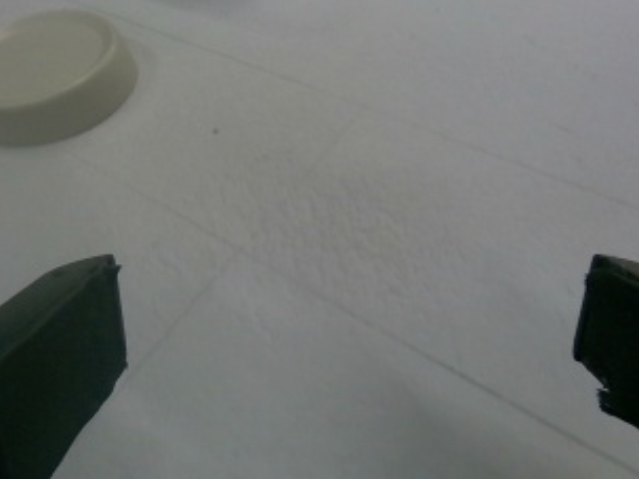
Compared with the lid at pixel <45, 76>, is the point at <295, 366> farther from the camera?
no
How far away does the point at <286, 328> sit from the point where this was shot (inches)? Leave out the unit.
6.0
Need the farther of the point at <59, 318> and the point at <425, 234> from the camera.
point at <425, 234>
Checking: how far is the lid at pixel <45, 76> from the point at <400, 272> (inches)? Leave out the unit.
7.3
